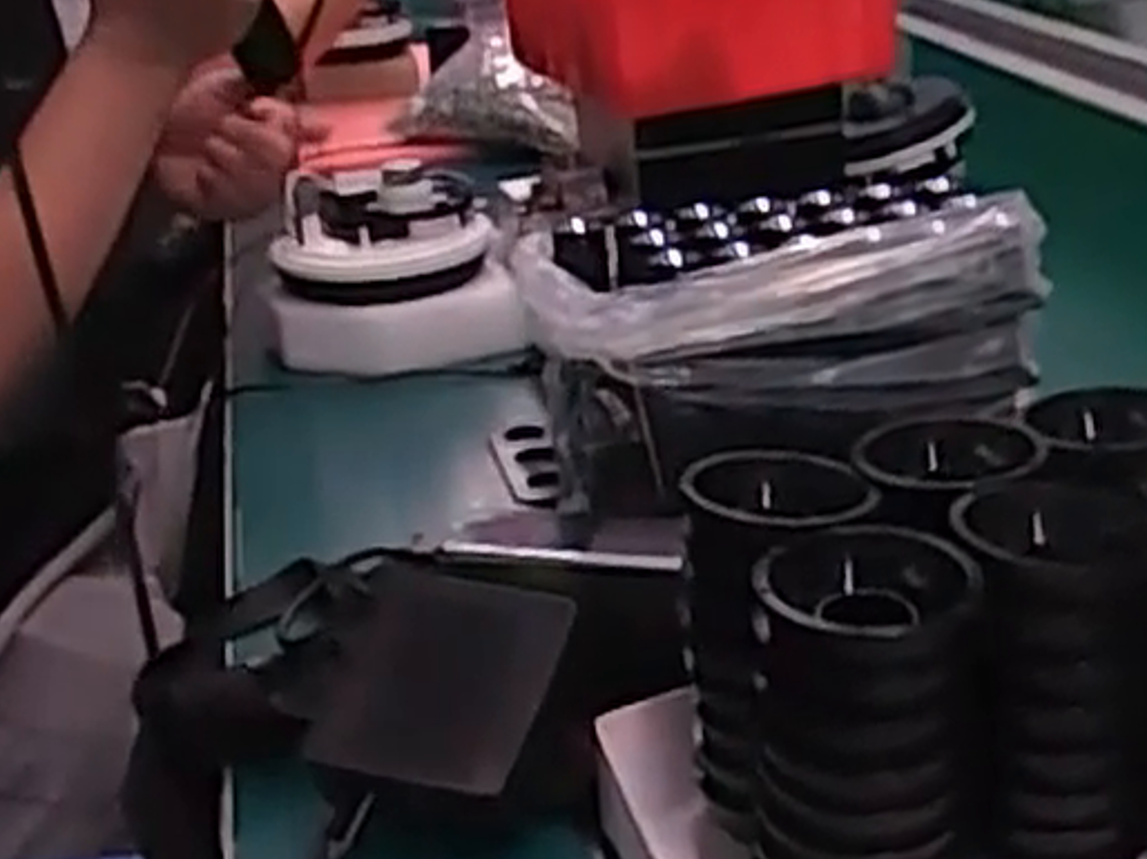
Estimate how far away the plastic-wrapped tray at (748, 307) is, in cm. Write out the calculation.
Opposite edges: (526, 320), (1047, 284)
Actual size ≈ 22.0 cm
Apparent size = √((1047 − 526)² + (320 − 284)²) = 522 px
Focal length ≈ 1660 px
Depth = focal length × actual size / apparent size = 1660 × 22.0 / 522 = 70.0 cm
